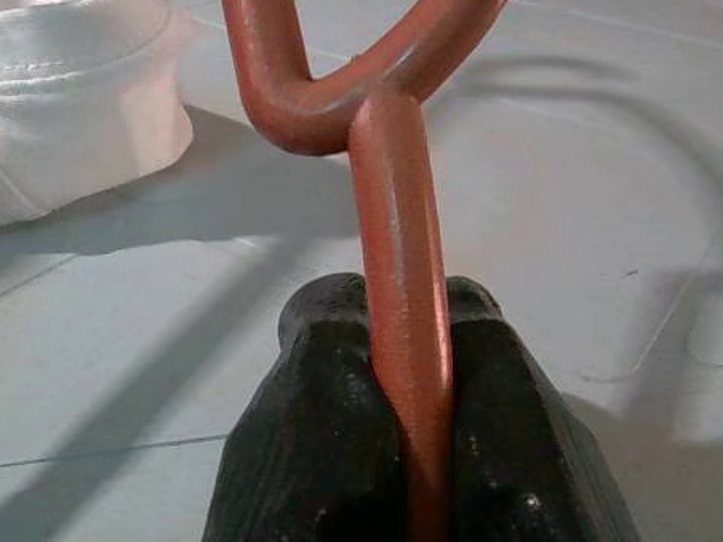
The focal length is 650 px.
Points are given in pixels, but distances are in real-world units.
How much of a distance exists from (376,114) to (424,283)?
2.2 centimetres

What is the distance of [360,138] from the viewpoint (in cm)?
7.7

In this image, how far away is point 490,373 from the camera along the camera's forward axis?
0.214 feet

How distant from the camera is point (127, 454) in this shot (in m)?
0.109

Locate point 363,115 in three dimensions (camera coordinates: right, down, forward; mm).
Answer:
(0, -18, 77)

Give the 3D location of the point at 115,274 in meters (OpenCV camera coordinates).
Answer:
(-0.055, 0.001, 0.146)

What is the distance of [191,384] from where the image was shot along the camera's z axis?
0.399 feet

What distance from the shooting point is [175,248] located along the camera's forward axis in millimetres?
153

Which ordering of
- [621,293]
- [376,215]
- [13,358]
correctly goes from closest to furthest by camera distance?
[376,215] < [13,358] < [621,293]

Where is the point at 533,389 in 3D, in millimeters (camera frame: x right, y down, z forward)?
(16, 11, 61)

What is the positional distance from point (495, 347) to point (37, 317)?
104 millimetres

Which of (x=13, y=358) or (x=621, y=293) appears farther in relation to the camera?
(x=621, y=293)

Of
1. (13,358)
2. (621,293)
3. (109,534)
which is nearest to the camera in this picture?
(109,534)

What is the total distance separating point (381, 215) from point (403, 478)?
2.7 centimetres

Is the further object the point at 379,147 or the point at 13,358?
the point at 13,358

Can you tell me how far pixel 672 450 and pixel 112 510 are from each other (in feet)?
0.313

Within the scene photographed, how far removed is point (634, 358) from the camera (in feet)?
0.435

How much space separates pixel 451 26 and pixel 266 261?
0.282 ft

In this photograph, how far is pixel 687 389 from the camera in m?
0.127

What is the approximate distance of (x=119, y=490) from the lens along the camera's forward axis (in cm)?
10.4

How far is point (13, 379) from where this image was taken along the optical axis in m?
0.120

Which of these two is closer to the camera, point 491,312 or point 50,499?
point 491,312
